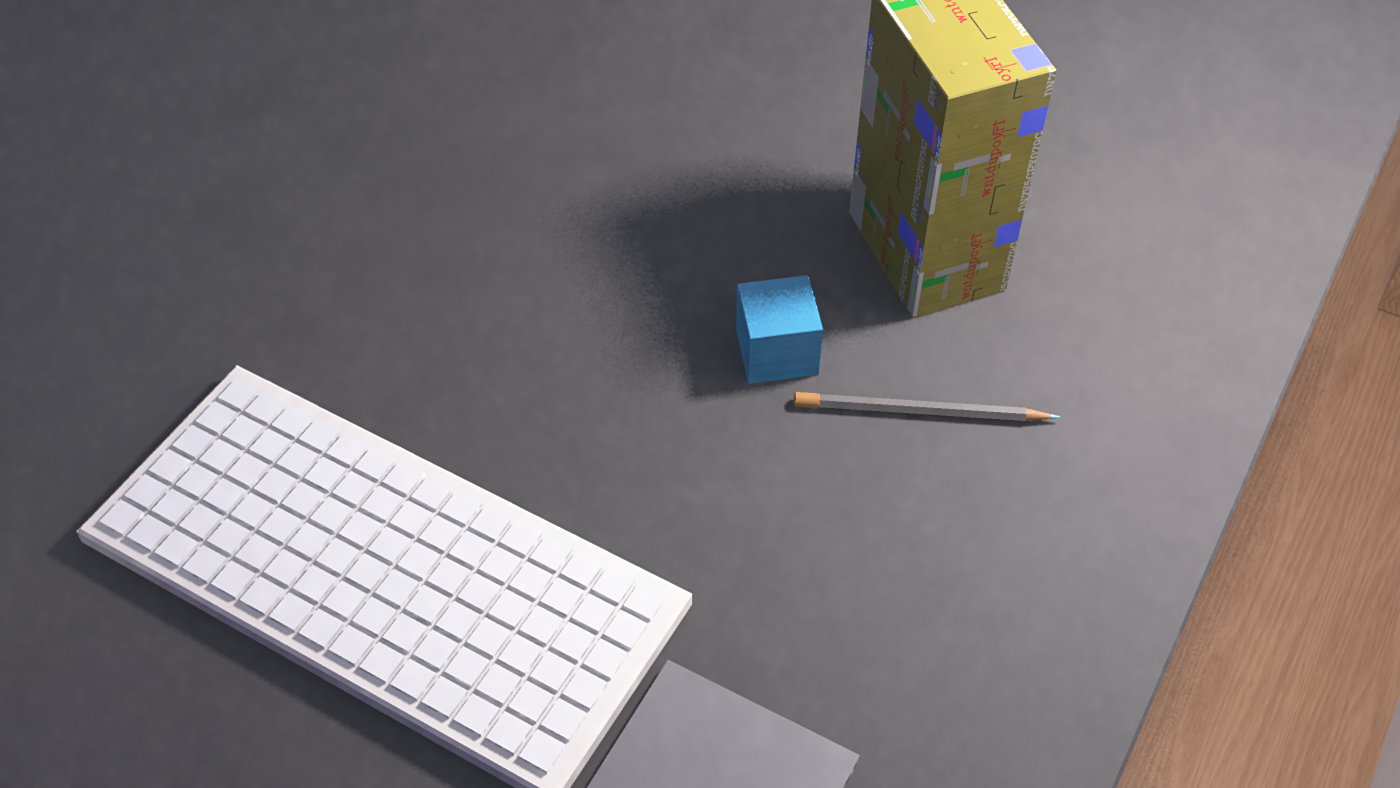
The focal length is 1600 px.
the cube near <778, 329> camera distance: 89.2 centimetres
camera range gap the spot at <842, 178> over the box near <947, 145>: 18.2 centimetres
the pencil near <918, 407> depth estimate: 90.1 centimetres
